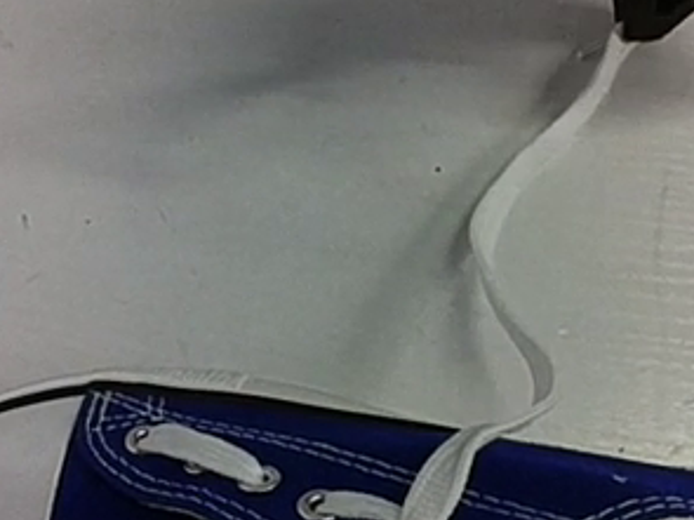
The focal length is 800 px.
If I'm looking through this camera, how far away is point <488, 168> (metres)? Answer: Roughly 0.245 metres.
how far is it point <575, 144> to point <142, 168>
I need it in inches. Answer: Roughly 5.6 inches.
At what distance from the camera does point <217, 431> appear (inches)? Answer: Roughly 7.4 inches.
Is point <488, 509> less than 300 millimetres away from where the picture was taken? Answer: Yes.
